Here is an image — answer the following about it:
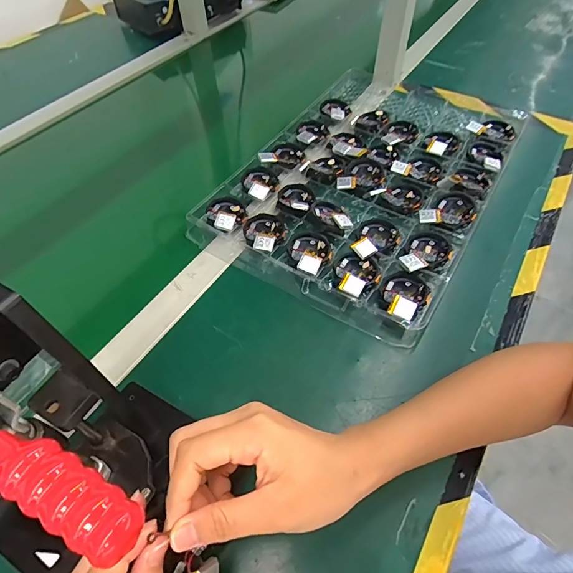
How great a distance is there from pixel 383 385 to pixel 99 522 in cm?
26.8

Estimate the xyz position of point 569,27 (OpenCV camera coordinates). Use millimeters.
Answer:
(610, -559, 828)

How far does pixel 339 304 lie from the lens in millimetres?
391

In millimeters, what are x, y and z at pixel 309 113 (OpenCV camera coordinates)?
(37, -271, 602)

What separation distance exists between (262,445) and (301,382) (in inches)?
5.90

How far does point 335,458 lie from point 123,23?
3.457 feet

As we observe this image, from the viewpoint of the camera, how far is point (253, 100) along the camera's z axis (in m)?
1.02

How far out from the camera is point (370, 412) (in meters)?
0.33

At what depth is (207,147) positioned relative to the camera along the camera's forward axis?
982mm

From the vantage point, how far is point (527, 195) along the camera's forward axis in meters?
0.48

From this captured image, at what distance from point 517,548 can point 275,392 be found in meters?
0.31

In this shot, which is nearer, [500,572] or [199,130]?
[500,572]

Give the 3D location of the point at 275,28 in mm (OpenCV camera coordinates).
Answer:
(-27, -633, 942)

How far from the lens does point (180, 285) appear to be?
0.42 meters

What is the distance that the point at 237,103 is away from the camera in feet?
3.23

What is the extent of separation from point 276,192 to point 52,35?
2.627 feet

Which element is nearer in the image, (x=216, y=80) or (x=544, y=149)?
(x=544, y=149)

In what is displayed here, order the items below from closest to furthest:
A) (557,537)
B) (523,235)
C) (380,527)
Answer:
(380,527) < (523,235) < (557,537)

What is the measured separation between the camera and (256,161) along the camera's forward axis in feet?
1.70

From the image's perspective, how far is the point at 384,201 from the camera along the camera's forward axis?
1.561 feet

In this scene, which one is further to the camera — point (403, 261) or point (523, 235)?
point (523, 235)

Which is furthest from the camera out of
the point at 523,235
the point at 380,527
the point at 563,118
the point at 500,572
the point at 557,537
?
the point at 557,537

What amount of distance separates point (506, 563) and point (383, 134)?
0.53 m
